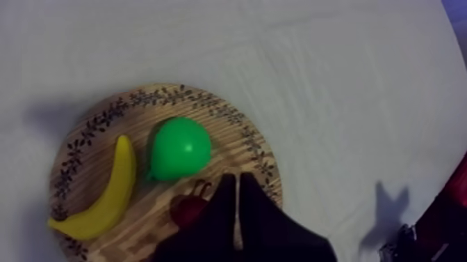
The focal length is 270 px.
how wide the pear at (178, 148) is (inches)? Format: JSON
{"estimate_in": 2.7}
Compute the depth of the pear at (178, 148) in camera coordinates. Use inches. Format: JSON
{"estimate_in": 11.9}
What's the length of the vector from the small red fruit at (185, 210) to the pear at (178, 148) (inches)? Format: JSON
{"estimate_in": 3.1}
